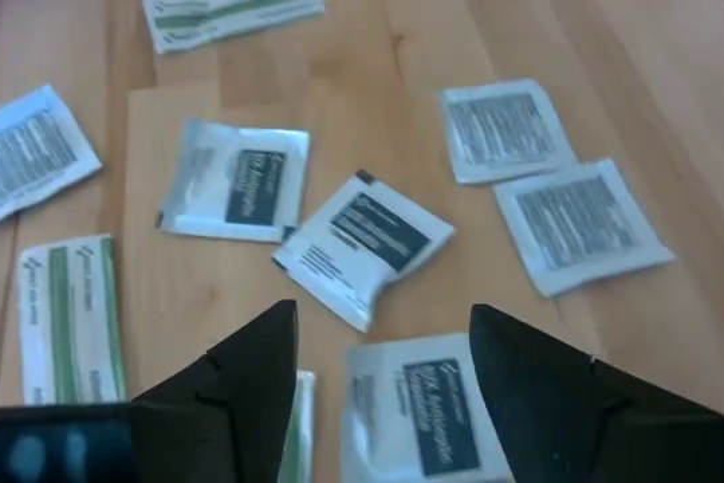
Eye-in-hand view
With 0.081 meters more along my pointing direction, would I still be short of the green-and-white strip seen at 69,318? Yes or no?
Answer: No
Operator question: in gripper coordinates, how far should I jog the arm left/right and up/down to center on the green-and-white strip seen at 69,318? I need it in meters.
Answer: Left: 0.116 meters, down: 0.026 meters
